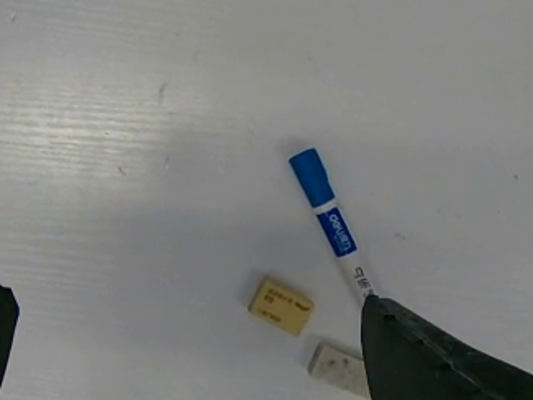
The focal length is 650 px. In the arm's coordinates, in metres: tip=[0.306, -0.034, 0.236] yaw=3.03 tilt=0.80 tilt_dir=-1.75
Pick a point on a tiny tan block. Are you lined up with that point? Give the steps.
Tiny tan block: at (277, 302)
Where the gripper would land if lowered vertically: (172, 231)
Gap right in the image ≈ 0.061 m
Gap up in the image ≈ -0.040 m
Image right, in the arm's axes = (cos(yaw), sin(yaw)) = (cos(3.03), sin(3.03)) = (-0.994, 0.111)
Image up, in the arm's axes = (-sin(yaw), cos(yaw)) = (-0.111, -0.994)
Move = gap right * image right + gap up * image up = 0.061 * (-0.994, 0.111) + (-0.040) * (-0.111, -0.994) = (-0.056, 0.047) m
Target = tip + move = (0.306, -0.034) + (-0.056, 0.047) = (0.250, 0.013) m
Length of the move = sqrt((-0.056)^2 + 0.047^2) = 0.073 m
Lined up (within 0.02 m)? 0.073 >= 0.02, so no
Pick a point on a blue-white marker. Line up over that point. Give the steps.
Blue-white marker: at (305, 163)
Where the gripper would land if lowered vertically: (172, 231)
Gap right in the image ≈ 0.074 m
Gap up in the image ≈ 0.039 m
Image right, in the arm's axes = (cos(yaw), sin(yaw)) = (cos(3.03), sin(3.03)) = (-0.994, 0.111)
Image up, in the arm's axes = (-sin(yaw), cos(yaw)) = (-0.111, -0.994)
Move = gap right * image right + gap up * image up = 0.074 * (-0.994, 0.111) + 0.039 * (-0.111, -0.994) = (-0.078, -0.031) m
Target = tip + move = (0.306, -0.034) + (-0.078, -0.031) = (0.228, -0.065) m
Length of the move = sqrt((-0.078)^2 + (-0.031)^2) = 0.084 m
Already lined up (within 0.02 m)? 0.084 >= 0.02, so no
